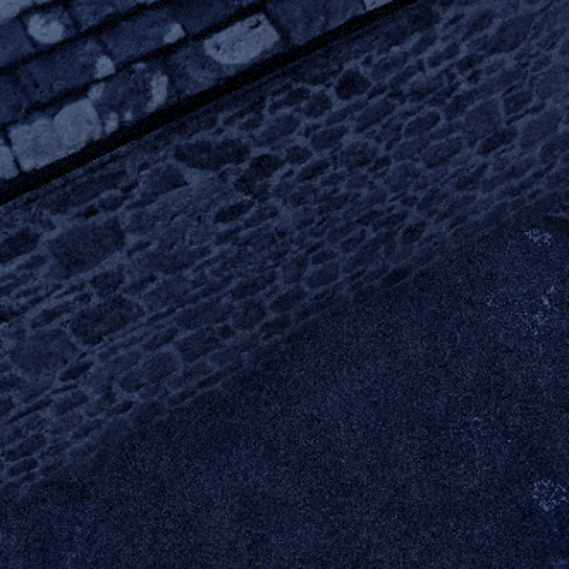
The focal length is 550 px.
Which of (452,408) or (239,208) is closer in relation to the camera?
(239,208)

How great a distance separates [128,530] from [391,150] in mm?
3316

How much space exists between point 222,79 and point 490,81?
88.1 inches

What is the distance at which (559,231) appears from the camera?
5315 millimetres

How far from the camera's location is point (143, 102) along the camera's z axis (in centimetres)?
305

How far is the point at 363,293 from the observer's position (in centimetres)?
494

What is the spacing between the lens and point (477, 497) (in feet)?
11.9

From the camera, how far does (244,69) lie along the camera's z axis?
3.14 metres

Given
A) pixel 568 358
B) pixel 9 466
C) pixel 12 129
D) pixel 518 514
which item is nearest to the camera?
pixel 12 129

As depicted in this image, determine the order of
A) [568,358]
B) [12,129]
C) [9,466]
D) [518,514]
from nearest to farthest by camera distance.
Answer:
1. [12,129]
2. [518,514]
3. [568,358]
4. [9,466]

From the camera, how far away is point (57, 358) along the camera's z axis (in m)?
4.06

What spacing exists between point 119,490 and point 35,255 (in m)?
2.07

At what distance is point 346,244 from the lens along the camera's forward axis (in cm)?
454

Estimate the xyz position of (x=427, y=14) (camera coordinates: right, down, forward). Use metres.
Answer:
(0.98, -1.87, 3.60)

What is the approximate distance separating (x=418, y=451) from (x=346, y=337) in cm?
112

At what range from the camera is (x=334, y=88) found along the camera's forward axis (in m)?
3.66

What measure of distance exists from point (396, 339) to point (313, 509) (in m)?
1.50

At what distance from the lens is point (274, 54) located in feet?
10.3

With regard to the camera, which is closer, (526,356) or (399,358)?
(526,356)

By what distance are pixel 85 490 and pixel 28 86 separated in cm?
342

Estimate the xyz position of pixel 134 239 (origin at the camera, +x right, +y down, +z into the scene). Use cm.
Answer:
(-104, -32, 374)

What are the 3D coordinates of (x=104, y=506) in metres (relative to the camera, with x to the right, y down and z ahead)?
(-1.42, 1.67, 4.52)

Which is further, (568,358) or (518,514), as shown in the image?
(568,358)
